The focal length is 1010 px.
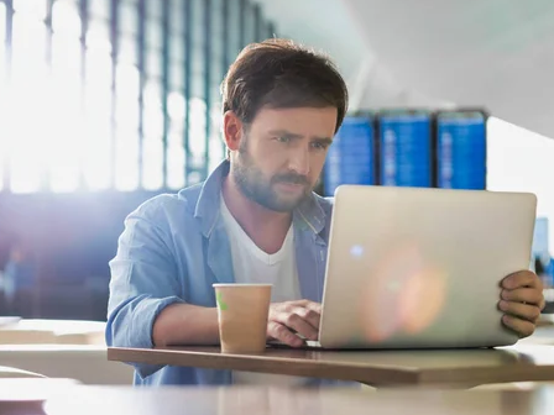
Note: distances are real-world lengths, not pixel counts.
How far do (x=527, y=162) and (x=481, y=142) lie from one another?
1129 mm

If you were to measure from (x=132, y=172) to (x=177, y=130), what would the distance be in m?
3.42

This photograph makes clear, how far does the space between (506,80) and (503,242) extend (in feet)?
15.8

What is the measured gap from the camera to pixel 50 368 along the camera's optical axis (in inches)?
82.2

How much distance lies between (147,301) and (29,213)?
3.33 meters

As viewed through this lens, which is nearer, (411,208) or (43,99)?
(411,208)

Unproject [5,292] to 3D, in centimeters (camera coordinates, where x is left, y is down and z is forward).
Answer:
(181, 57, 667)

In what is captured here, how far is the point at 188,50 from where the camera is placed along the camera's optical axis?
2121 centimetres

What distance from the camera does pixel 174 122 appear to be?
21.3m

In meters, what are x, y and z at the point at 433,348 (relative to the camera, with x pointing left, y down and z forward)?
(-0.24, 0.22, 1.54)

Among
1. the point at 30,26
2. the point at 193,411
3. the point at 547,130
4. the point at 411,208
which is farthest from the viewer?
the point at 30,26

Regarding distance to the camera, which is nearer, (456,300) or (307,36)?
(456,300)

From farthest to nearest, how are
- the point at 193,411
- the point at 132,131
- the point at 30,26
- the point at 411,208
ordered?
1. the point at 132,131
2. the point at 30,26
3. the point at 411,208
4. the point at 193,411

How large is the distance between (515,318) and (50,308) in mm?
4401

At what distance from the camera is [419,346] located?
1515 mm

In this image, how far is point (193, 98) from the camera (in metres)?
22.8

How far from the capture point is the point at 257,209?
207 cm

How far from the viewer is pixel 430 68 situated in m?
6.54

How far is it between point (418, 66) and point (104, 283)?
3084 mm

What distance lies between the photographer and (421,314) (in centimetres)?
147

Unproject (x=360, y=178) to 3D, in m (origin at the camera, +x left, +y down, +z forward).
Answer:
(-0.38, -0.13, 4.65)

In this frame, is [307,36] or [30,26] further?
[307,36]

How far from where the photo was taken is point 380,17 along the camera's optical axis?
21.8ft
